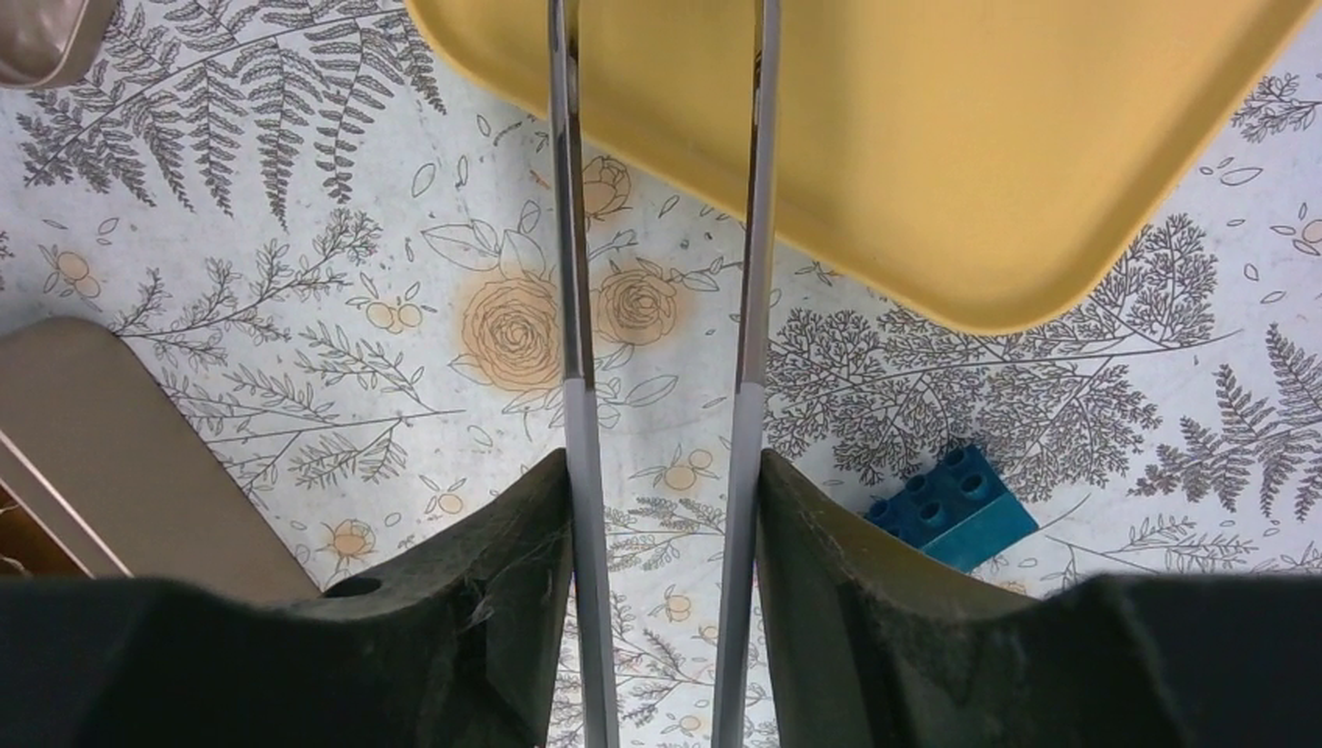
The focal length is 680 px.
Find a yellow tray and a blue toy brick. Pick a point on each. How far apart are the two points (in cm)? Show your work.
Yellow tray: at (998, 123), depth ≈ 19.3 cm
Blue toy brick: at (956, 515), depth ≈ 21.9 cm
Difference in the image plane ≈ 11.8 cm
Depth difference = 21.9 - 19.3 = 2.6 cm
Total distance = √(difference in the image plane² + depth difference²) = √(11.8² + 2.6²) = 12.1 cm
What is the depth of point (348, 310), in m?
0.229
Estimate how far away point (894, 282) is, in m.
0.207
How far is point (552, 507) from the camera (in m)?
0.114
